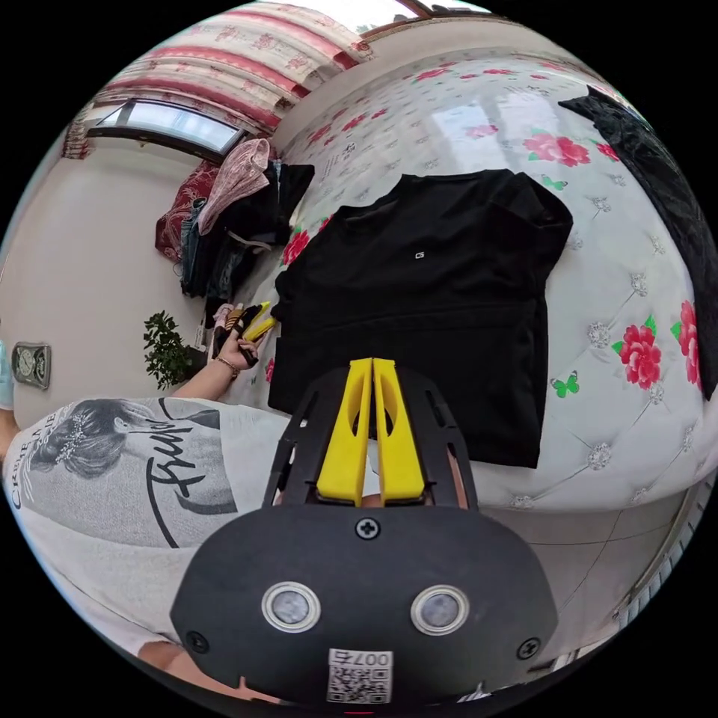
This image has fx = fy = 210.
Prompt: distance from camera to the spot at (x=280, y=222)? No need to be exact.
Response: 0.71 metres

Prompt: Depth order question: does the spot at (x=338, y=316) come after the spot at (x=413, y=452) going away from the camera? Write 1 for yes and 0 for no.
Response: 1

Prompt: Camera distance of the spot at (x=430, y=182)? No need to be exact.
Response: 0.37 metres

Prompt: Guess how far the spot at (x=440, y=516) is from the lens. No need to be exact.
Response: 0.05 metres

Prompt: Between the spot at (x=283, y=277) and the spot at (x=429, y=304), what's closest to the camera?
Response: the spot at (x=429, y=304)

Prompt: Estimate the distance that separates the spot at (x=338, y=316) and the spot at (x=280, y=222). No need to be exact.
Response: 0.57 metres

